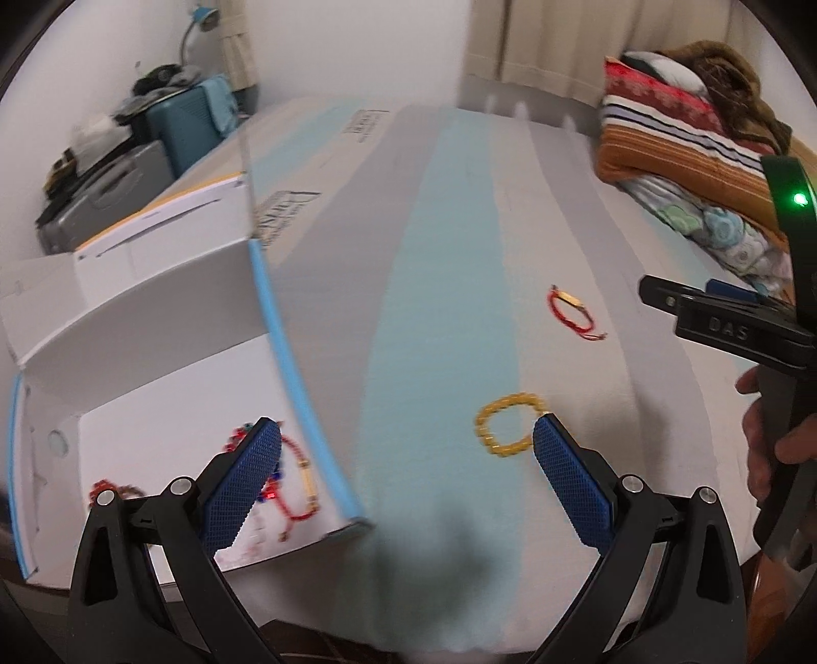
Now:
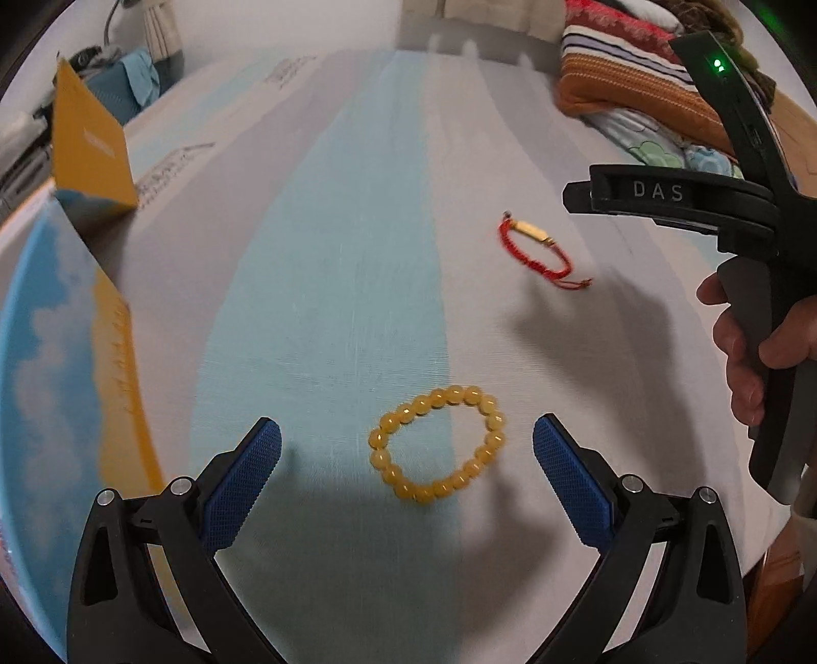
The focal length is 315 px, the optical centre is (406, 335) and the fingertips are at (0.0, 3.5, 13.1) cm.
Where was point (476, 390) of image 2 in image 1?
[534, 396]
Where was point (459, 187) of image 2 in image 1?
[521, 261]
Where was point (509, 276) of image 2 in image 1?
[554, 330]
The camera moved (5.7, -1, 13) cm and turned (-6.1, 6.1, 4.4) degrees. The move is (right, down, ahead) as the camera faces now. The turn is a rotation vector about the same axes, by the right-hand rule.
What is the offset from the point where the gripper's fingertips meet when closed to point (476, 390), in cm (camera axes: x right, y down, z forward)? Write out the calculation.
Same point in image 1: (534, 396)
Lens distortion: too large to triangulate
Depth by eye ~ 16.7 cm
Right of the camera = (x - centre x) * depth / focal length = (476 - 406) * 16.7 / 315 = 3.7 cm
Down from the camera = (y - centre y) * depth / focal length = (390 - 335) * 16.7 / 315 = 2.9 cm
Offset = (right, down, depth) - fingertips = (3.7, 2.9, 16.7) - (0.0, 3.5, 13.1) = (3.7, -0.6, 3.6) cm
Would closing now pinch that exact spot? no
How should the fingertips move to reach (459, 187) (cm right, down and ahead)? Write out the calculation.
Same point in image 1: (521, 261)
Lens distortion: too large to triangulate
Depth by eye ~ 28.8 cm
Right of the camera ~ 5.4 cm
Down from the camera ~ -14.9 cm
Offset = (right, down, depth) - fingertips = (5.4, -14.9, 28.8) - (0.0, 3.5, 13.1) = (5.4, -18.4, 15.7) cm
Would closing now pinch that exact spot? no
